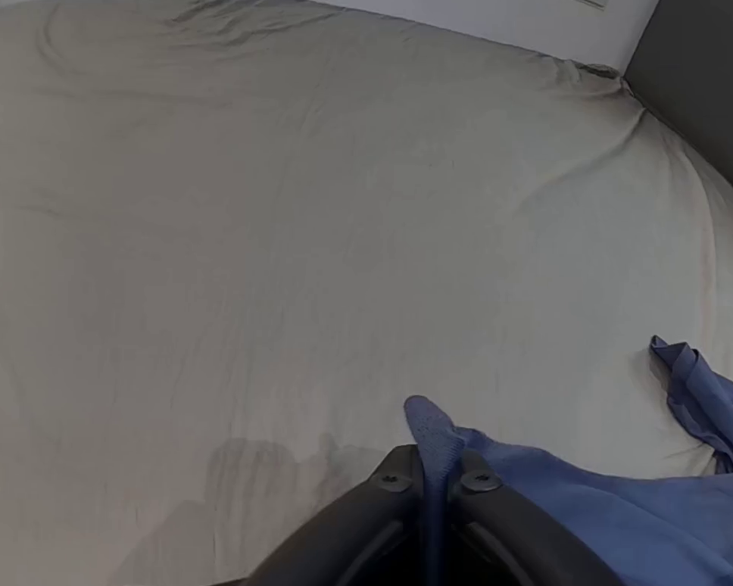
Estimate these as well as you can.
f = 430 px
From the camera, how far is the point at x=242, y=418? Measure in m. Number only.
0.281
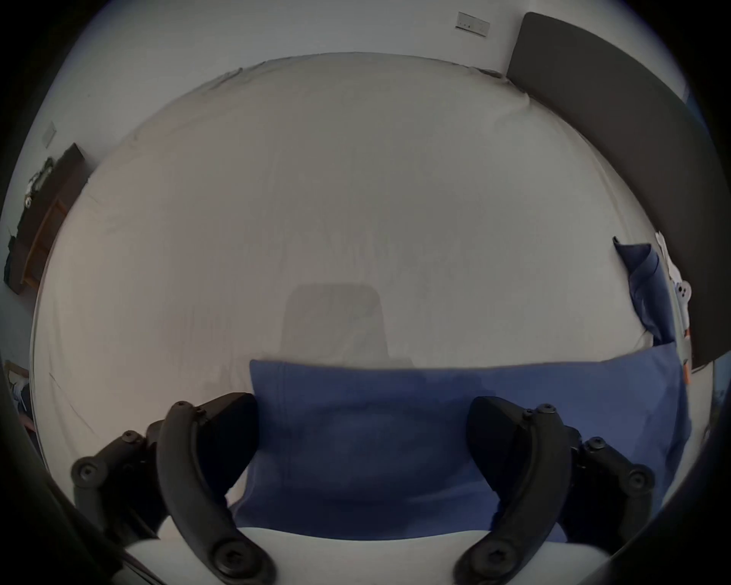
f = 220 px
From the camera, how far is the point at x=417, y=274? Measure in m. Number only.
0.139
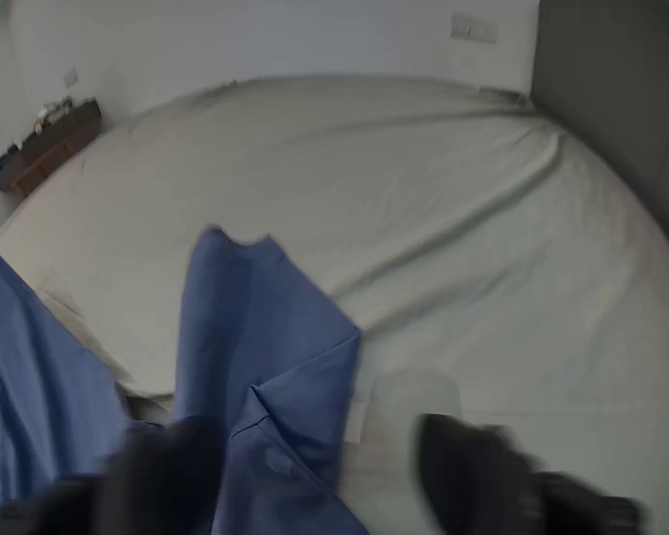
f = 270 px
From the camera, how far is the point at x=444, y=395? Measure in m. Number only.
0.139
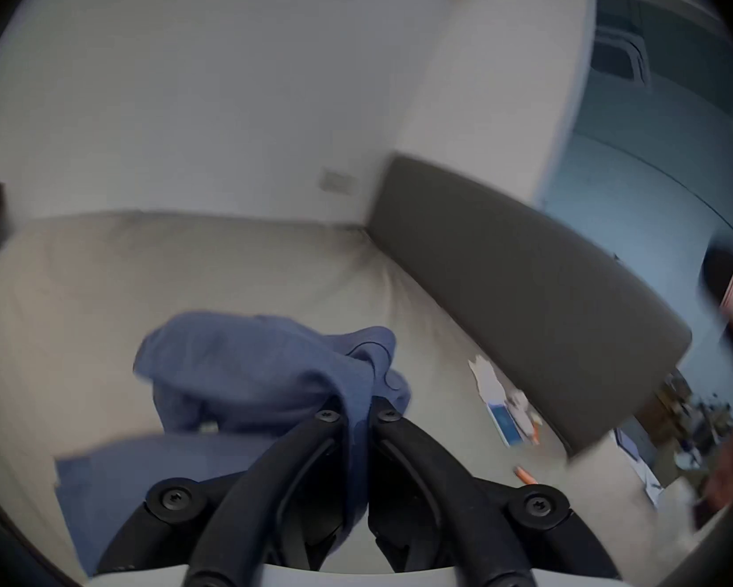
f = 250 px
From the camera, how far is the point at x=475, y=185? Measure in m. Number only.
0.810
